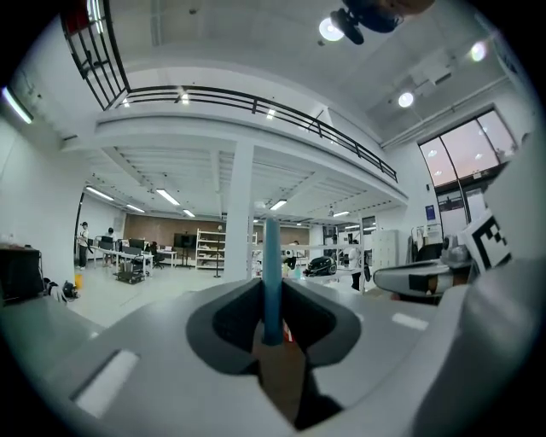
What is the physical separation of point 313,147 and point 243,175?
1.195m

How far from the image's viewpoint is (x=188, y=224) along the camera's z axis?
554.3 cm

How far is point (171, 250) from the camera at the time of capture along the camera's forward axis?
5091mm

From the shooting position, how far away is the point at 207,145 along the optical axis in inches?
53.83

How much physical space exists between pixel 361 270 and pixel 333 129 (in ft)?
9.567

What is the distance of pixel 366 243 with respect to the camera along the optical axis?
4955mm

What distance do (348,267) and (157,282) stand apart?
16.368 feet

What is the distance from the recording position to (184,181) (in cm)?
277.1

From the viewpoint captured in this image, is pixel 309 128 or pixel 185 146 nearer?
pixel 185 146

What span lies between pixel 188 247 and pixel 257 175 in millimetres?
5106

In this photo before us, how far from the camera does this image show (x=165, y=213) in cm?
522.1

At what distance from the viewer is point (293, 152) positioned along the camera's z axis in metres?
1.587

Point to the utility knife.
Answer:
[270, 249]

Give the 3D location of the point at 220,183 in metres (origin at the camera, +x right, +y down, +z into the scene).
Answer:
(-1.232, -0.864, 2.955)

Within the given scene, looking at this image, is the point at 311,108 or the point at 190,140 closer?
the point at 190,140

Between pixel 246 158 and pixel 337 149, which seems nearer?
pixel 246 158

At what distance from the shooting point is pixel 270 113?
1844 mm

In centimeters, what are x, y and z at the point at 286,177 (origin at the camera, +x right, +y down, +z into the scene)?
(32.2, -88.4, 265.7)
